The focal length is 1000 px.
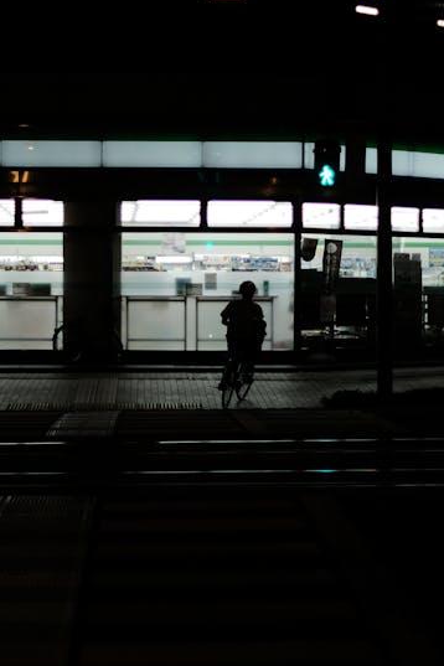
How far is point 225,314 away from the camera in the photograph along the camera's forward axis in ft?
49.9

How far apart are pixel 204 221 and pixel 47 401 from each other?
6529 mm

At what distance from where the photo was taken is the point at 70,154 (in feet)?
69.3

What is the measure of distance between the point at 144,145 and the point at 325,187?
6939 millimetres

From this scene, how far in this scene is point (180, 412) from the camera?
14462 millimetres

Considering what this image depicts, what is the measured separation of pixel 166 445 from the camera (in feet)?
36.1

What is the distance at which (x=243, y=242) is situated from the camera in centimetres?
2168

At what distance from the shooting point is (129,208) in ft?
70.1

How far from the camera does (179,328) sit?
2181 centimetres

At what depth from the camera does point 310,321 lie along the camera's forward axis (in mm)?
22056

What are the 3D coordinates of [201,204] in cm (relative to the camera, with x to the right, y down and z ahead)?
(-43, -273, 2123)

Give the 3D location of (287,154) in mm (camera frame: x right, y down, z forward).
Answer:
(1390, -3814, 21327)

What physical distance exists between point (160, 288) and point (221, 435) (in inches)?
405

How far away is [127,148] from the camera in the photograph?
2114cm

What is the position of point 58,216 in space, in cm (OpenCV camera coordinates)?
(-346, -248, 2135)

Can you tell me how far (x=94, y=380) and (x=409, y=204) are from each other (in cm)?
848
